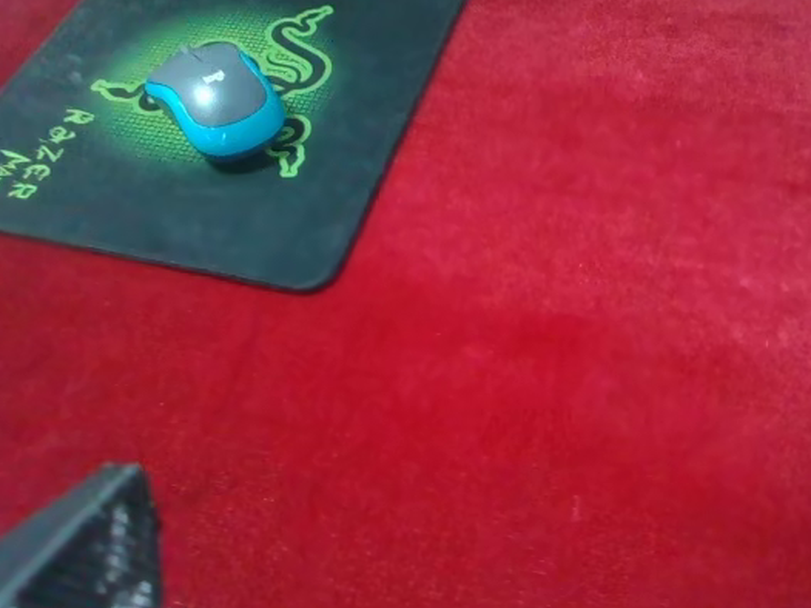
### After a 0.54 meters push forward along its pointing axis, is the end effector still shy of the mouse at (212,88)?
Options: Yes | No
No

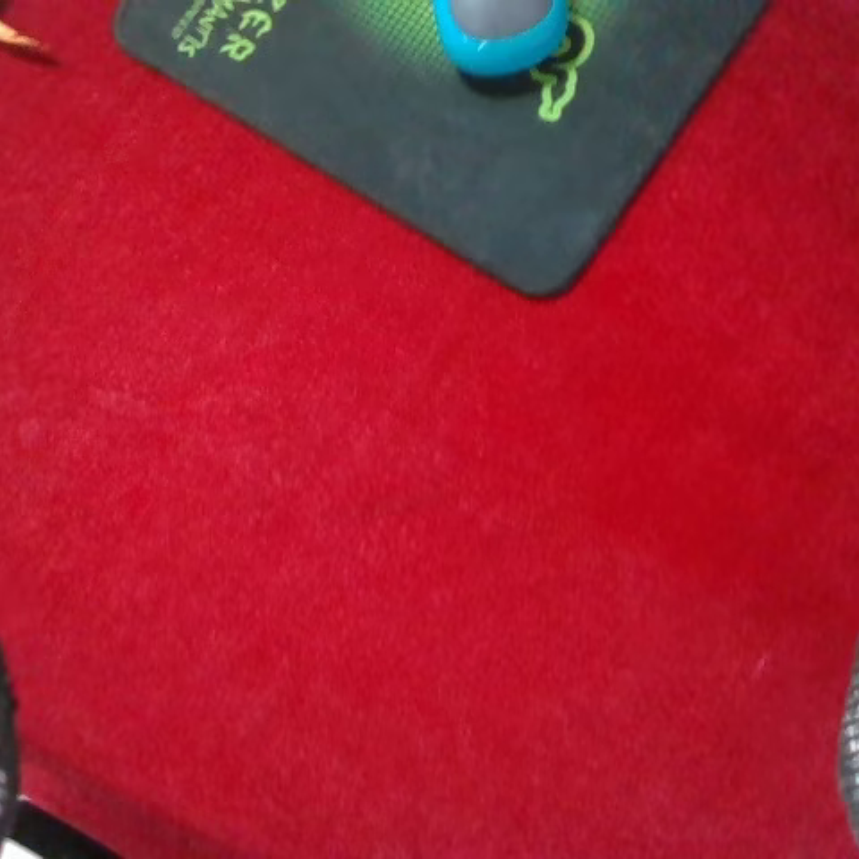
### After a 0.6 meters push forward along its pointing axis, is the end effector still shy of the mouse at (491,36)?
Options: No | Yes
No

